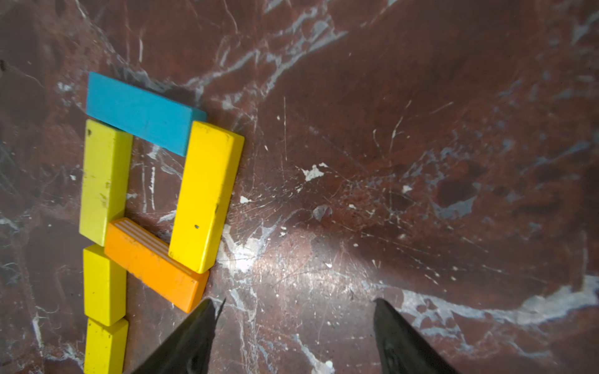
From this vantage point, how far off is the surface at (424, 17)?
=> 10.2 centimeters
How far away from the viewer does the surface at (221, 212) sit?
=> 14.0 centimeters
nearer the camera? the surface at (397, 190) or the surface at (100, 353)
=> the surface at (397, 190)
